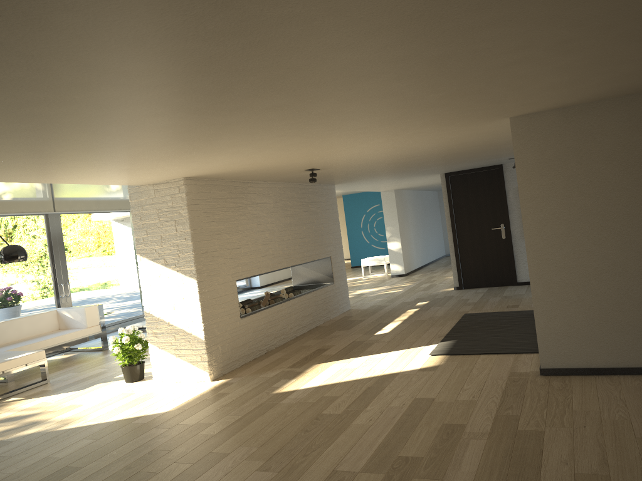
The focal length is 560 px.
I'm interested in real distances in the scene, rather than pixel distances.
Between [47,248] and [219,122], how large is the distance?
6.70 metres

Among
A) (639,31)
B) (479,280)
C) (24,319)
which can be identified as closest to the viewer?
(639,31)

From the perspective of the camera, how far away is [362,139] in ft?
14.2

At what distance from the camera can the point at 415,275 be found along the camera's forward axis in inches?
483

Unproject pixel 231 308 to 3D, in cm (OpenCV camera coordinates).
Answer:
(-92, 77, 571)

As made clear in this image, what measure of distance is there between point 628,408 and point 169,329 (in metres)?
3.92

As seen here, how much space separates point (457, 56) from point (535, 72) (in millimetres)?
690

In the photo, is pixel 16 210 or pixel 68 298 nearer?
pixel 16 210

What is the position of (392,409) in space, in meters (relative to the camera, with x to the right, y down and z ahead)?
(0.49, 1.22, 3.86)

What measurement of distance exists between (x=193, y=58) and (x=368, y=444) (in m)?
2.43

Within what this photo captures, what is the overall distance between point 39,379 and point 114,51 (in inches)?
227

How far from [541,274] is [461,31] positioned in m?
2.62

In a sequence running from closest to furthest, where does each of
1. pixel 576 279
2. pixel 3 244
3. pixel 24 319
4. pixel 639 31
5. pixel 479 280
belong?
pixel 639 31, pixel 576 279, pixel 24 319, pixel 3 244, pixel 479 280

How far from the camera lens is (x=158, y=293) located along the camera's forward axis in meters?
5.44

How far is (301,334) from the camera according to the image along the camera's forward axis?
704cm

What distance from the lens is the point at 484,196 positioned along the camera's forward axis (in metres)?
9.00

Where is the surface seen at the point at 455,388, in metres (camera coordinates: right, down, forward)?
(1.00, 1.16, 4.13)

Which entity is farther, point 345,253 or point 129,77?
point 345,253

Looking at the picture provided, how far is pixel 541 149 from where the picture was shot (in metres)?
4.08

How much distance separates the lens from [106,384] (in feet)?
18.7

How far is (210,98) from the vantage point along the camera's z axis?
98.2 inches

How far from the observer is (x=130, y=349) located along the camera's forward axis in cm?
561

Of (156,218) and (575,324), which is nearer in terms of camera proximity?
(575,324)
